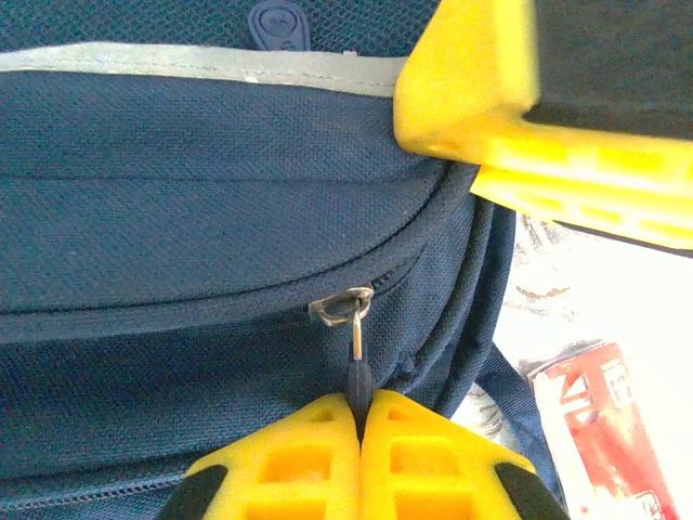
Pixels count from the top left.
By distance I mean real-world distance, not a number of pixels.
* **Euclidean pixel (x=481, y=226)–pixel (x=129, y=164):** 84 millimetres
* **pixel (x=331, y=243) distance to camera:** 77 millimetres
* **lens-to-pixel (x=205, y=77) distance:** 85 millimetres
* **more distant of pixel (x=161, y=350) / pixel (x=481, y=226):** pixel (x=481, y=226)
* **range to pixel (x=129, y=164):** 81 millimetres
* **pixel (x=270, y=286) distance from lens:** 73 millimetres
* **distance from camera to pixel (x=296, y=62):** 88 millimetres
